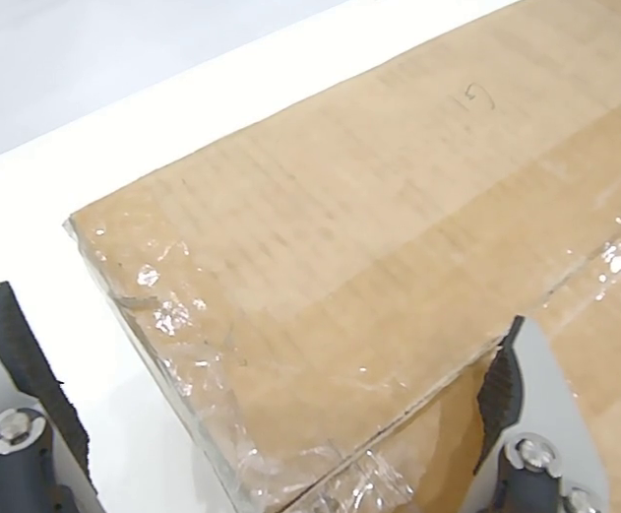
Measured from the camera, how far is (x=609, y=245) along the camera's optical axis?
169 mm

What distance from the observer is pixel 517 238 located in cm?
16.8

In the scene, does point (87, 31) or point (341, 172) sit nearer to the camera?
point (341, 172)

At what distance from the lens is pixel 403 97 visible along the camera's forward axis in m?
0.209

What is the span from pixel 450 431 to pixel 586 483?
0.047 metres

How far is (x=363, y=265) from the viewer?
0.156 m

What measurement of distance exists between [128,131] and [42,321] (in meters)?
0.190

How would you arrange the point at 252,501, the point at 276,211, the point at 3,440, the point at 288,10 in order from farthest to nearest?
the point at 288,10, the point at 276,211, the point at 252,501, the point at 3,440

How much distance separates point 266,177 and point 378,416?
0.094 meters

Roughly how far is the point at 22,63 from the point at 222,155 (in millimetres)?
1755

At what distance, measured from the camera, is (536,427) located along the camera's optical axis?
89 mm

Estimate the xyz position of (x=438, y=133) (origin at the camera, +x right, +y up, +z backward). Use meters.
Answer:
(0.051, 0.049, -0.197)

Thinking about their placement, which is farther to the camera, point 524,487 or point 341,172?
point 341,172

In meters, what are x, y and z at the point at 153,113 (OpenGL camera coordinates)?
(-0.142, 0.129, -0.426)

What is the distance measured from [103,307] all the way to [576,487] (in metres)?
0.297

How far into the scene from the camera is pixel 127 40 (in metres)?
1.625

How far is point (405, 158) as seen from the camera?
188mm

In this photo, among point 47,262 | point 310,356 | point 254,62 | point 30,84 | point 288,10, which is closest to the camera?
point 310,356

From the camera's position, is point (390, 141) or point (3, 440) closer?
point (3, 440)

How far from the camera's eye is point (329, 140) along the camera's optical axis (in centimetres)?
19.0

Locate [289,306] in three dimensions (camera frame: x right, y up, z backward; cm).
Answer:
(-0.6, -1.5, -14.3)

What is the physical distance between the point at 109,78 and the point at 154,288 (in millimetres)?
1603

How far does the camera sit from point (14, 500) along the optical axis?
6.5cm
